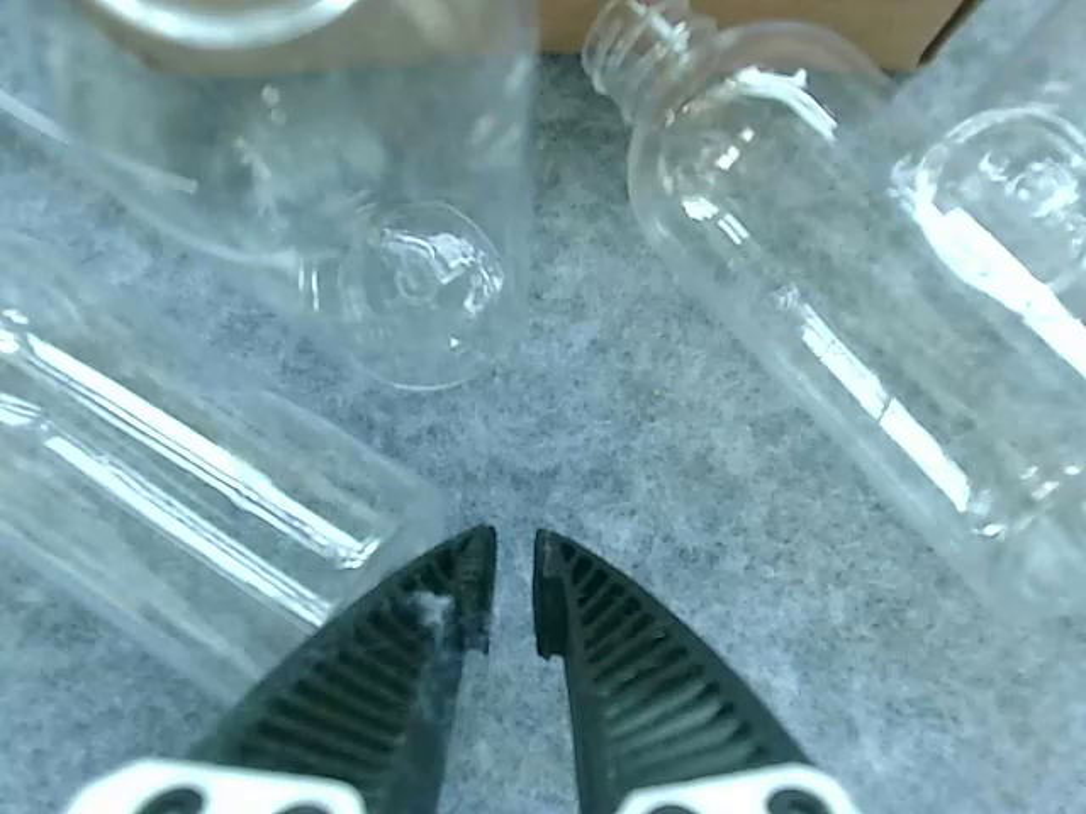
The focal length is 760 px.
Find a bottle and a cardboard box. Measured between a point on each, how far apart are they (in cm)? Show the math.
Bottle: at (212, 518), depth ≈ 13.8 cm
Cardboard box: at (903, 33), depth ≈ 14.2 cm
Gap in the image plane ≈ 15.4 cm
Depth gap = 14.2 − 13.8 = 0.4 cm
Total distance = √(gap in the image plane² + depth gap²) = √(15.4² + 0.4²) = 15.4 cm
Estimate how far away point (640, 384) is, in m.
0.140
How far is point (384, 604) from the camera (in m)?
0.103
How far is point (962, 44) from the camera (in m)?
0.147
